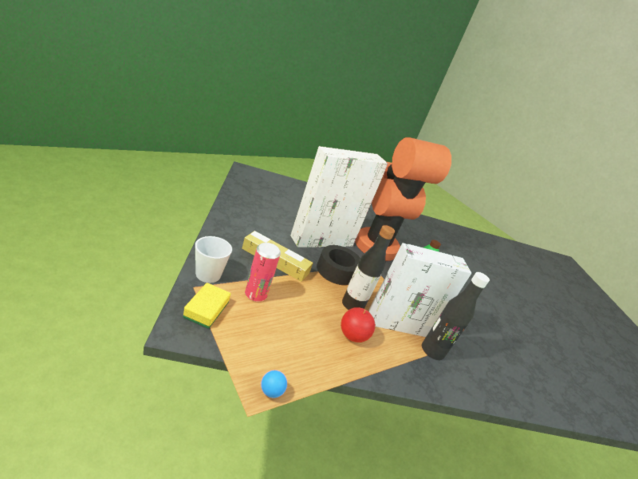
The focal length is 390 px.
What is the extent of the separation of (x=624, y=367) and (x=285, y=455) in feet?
3.940

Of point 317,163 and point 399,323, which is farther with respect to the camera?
point 317,163

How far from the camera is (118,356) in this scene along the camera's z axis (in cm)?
168.3

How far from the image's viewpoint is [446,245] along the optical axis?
4.706ft

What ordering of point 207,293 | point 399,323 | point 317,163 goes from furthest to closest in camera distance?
point 317,163 > point 399,323 > point 207,293

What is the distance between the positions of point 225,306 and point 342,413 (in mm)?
1180

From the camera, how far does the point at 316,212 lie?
1.078 meters

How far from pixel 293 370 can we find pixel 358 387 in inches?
5.31

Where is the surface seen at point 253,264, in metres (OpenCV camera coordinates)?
(-0.143, 0.055, 0.850)

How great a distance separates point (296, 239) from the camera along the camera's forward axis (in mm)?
1136

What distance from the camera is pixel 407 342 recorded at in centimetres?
93.4

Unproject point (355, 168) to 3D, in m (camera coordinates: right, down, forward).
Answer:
(0.096, -0.188, 1.042)

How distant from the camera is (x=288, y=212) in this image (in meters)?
1.279

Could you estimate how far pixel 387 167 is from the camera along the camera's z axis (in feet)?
3.979

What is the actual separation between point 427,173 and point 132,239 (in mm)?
1908

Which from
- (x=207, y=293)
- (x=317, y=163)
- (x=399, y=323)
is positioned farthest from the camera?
(x=317, y=163)

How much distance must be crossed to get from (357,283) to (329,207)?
10.15 inches

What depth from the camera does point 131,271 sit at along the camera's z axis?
6.933 feet

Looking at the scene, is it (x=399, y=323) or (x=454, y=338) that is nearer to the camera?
(x=454, y=338)

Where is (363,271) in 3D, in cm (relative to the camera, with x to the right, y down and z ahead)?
(10.2, 7.3, 90.6)

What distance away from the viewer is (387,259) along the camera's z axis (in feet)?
3.959

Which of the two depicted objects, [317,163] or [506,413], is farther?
[317,163]

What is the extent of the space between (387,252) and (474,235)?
1.904ft
